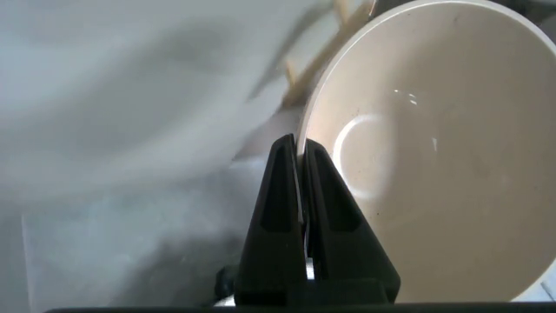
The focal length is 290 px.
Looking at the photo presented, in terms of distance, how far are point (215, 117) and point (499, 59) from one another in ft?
1.01

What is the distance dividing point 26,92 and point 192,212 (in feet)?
2.03

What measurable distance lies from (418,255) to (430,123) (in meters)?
0.08

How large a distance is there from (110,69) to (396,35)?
8.06 inches

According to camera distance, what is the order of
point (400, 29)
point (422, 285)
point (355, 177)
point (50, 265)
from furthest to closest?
1. point (50, 265)
2. point (355, 177)
3. point (422, 285)
4. point (400, 29)

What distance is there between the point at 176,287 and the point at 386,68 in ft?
2.48

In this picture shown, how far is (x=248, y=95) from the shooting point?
34.7 cm

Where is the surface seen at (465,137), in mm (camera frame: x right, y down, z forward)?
(114, -14, 171)

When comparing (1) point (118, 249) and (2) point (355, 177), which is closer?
(2) point (355, 177)

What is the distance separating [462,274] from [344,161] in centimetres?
8.7

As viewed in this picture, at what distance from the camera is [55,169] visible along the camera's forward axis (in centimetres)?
37.5

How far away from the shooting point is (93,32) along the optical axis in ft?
0.59

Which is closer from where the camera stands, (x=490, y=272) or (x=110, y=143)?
(x=490, y=272)

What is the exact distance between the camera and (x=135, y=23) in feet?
0.61

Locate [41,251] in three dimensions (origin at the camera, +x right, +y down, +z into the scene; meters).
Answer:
(-0.521, 0.203, 0.633)

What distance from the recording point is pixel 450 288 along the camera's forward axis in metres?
0.15

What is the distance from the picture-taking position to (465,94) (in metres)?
0.16

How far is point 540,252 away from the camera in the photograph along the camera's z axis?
140 millimetres

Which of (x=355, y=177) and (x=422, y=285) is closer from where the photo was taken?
(x=422, y=285)

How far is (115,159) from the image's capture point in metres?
0.41

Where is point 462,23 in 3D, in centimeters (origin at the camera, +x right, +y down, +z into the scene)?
(8.8, -6.4, 13.2)

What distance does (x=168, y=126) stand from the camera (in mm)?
360

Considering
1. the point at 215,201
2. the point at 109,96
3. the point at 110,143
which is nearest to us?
the point at 109,96
